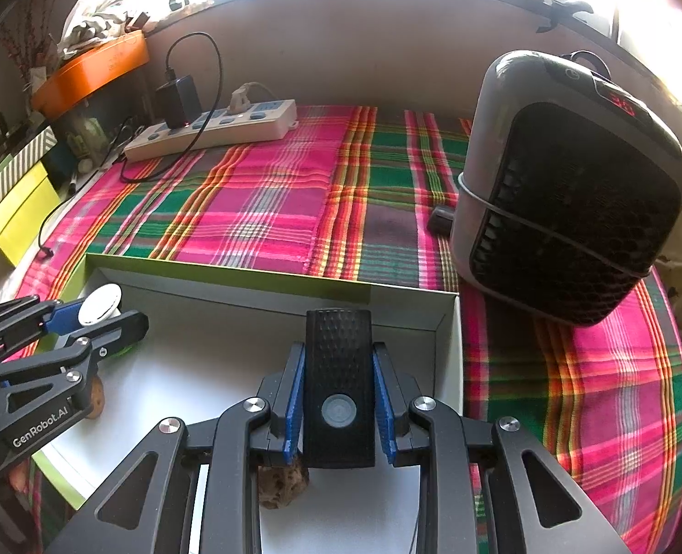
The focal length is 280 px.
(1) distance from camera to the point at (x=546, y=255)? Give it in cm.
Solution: 10.3 cm.
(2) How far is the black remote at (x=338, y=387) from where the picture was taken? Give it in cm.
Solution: 10.0 cm.
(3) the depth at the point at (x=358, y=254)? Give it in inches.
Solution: 6.9 in.
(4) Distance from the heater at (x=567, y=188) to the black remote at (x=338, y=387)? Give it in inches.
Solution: 4.7 in.
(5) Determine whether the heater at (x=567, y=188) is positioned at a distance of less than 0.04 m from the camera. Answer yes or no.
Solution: No.
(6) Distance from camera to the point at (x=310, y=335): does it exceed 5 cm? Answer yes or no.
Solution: Yes.
